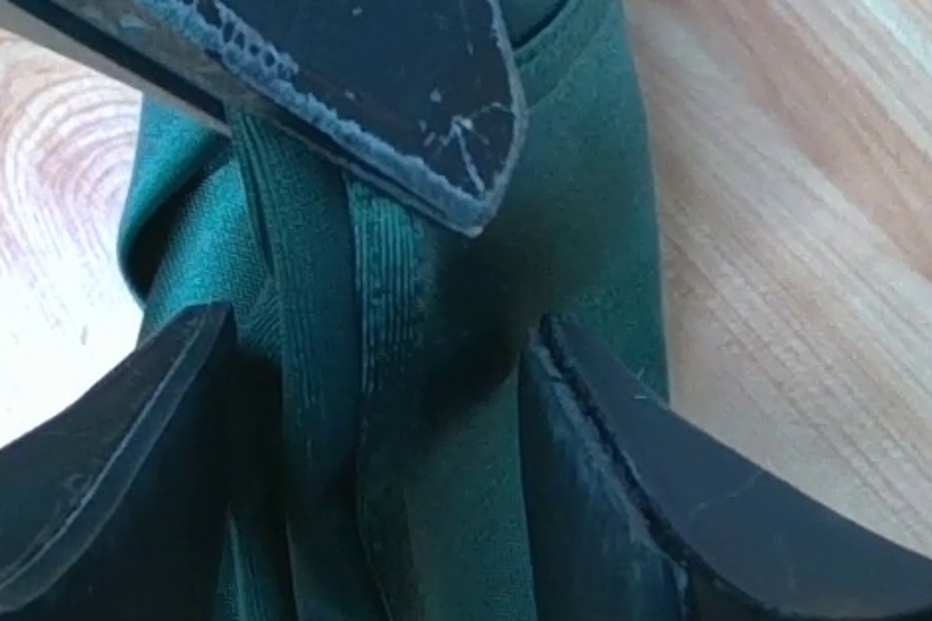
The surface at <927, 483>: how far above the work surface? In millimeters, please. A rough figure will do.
Roughly 0 millimetres.
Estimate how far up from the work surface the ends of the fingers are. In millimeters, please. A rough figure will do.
Roughly 61 millimetres.
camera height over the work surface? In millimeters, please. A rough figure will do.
Roughly 209 millimetres.
